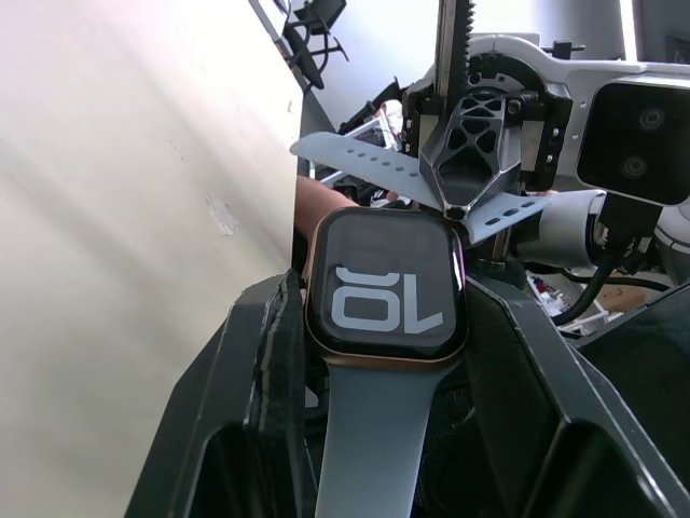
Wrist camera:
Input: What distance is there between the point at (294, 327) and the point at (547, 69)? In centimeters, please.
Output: About 14.3 cm.
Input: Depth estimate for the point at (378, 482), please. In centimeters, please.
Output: Around 9.4 cm.
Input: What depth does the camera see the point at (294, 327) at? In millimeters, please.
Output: It's 79 mm away.
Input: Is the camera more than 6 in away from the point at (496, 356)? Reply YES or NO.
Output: NO.
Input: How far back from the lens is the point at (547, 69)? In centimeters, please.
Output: I'd estimate 15.7 cm.
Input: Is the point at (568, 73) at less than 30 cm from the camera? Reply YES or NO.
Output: YES.
